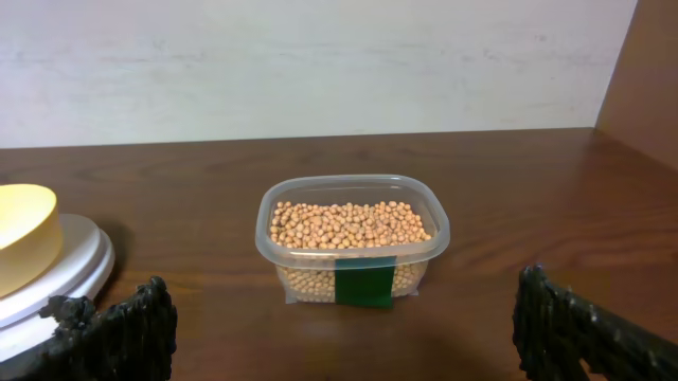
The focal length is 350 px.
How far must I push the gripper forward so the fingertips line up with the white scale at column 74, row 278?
15.2 centimeters.

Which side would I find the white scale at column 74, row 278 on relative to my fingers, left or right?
Left.

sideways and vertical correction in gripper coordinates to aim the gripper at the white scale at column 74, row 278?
21.7 centimeters left / 11.4 centimeters down.

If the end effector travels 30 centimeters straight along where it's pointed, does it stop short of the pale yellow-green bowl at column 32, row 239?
No.

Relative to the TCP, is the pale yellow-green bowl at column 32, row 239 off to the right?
No.

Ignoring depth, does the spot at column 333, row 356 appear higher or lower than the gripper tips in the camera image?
Lower.

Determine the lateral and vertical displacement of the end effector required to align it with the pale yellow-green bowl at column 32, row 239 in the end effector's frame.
23.1 centimeters left / 7.1 centimeters down.

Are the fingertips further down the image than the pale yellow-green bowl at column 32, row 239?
Yes.

